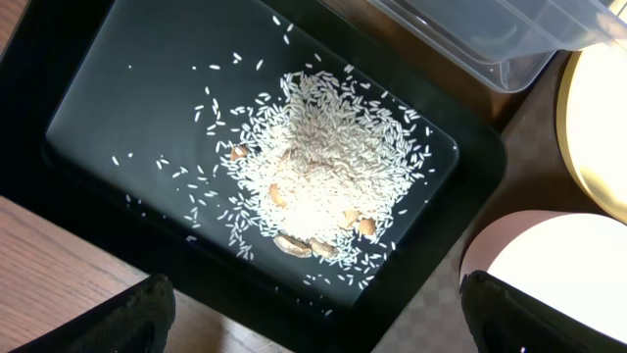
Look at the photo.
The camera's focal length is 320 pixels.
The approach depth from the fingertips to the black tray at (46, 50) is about 12.1 cm.
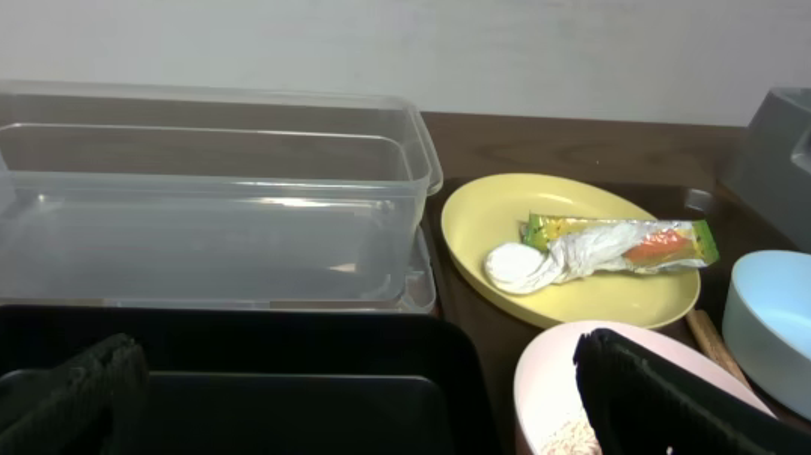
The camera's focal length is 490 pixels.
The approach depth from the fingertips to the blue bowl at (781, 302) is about 18.9 cm.
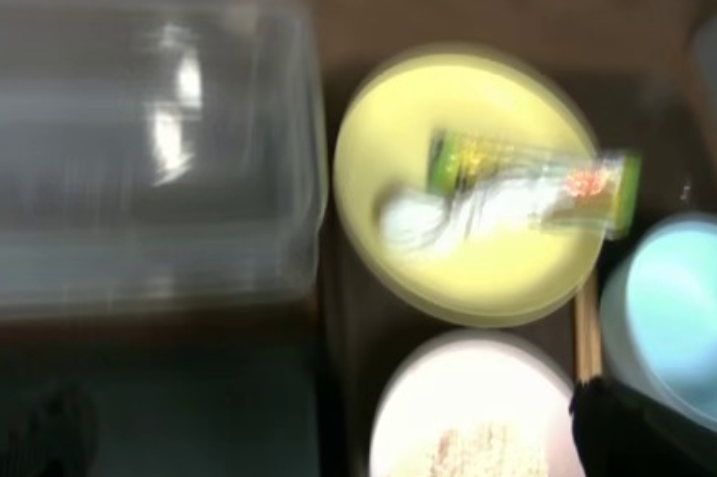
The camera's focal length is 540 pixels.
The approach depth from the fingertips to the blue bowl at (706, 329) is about 21.7 cm.
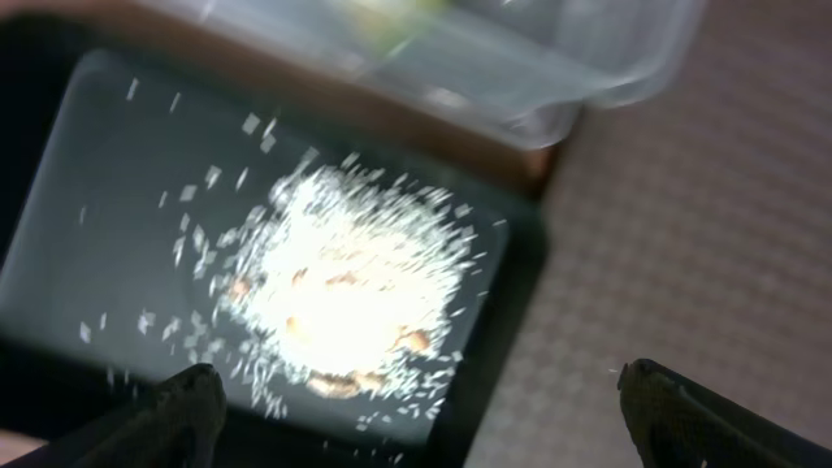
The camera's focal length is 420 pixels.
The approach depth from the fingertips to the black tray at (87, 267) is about 12.0 cm.
